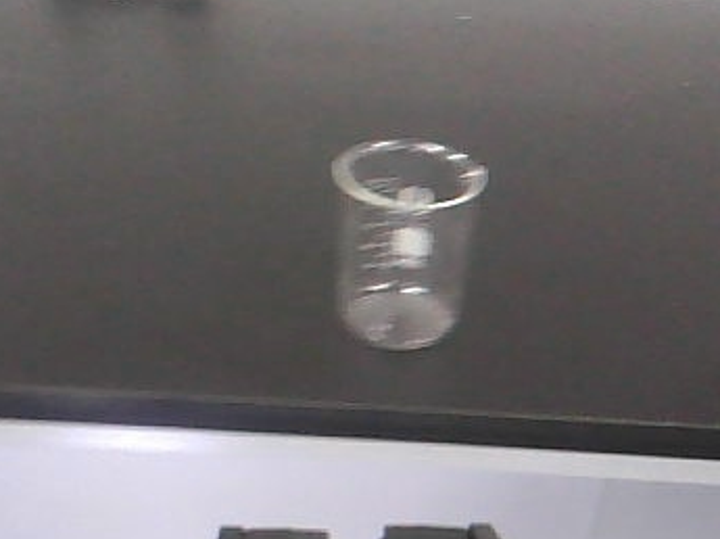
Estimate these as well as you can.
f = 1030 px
Looking at this photo, is the black bench at pixel <3, 174> or the surface at <232, 512> farther from where the picture was taken? surface at <232, 512>
Tell me how far into the scene the surface at <547, 437> sits, measured from the camera. (Unit: centimetres) Leave out the unit. 52.8
How much distance separates the camera from the surface at <120, 191> in centimetres? Leave out the unit. 69.3
